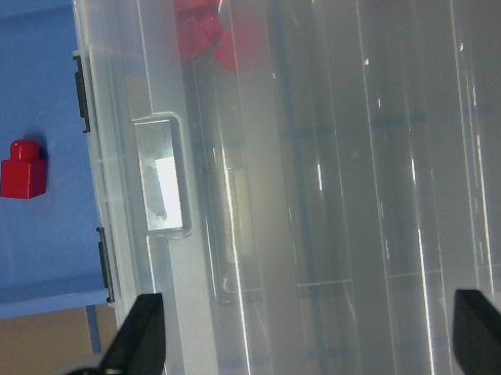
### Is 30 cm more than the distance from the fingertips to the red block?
No

